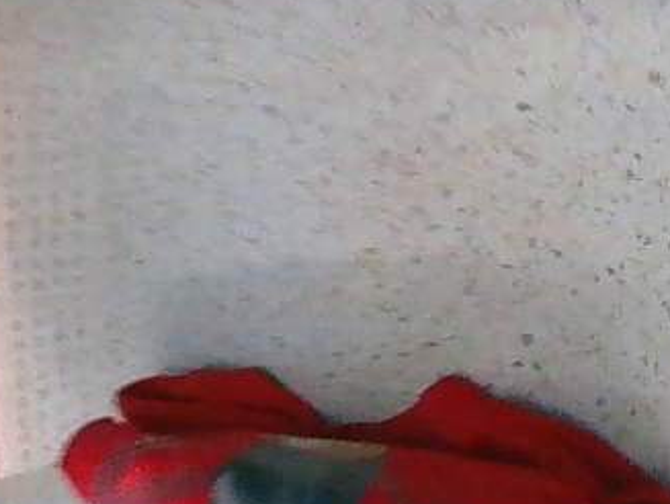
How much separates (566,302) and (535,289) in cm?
1.1

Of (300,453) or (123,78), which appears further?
(123,78)

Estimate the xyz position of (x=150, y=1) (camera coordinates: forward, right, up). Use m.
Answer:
(0.354, -0.079, 0.107)

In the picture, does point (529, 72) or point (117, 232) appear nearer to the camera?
point (529, 72)

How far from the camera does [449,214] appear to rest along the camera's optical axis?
25.9cm

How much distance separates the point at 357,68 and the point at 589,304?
0.370ft

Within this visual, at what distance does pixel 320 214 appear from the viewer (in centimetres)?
30.0

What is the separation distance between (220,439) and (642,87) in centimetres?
17.8

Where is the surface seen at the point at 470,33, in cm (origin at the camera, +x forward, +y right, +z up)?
(24.4, 4.1, 6.5)

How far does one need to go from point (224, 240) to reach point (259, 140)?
4.9 centimetres

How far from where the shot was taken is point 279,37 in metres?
0.30

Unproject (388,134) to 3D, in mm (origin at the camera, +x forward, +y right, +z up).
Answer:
(273, 18, 39)

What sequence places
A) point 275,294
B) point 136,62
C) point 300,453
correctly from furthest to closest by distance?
1. point 136,62
2. point 275,294
3. point 300,453

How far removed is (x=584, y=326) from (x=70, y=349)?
320 millimetres

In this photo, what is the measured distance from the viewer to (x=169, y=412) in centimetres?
33.9

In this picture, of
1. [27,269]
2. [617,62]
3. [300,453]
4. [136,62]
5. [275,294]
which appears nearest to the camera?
[617,62]

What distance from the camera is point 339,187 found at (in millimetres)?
292

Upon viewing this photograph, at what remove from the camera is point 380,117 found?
0.27 m

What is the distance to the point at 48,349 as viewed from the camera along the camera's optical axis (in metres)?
0.48

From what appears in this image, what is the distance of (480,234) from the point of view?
252 millimetres

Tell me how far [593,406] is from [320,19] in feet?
0.53

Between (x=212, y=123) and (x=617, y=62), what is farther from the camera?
(x=212, y=123)

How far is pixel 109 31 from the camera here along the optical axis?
381mm
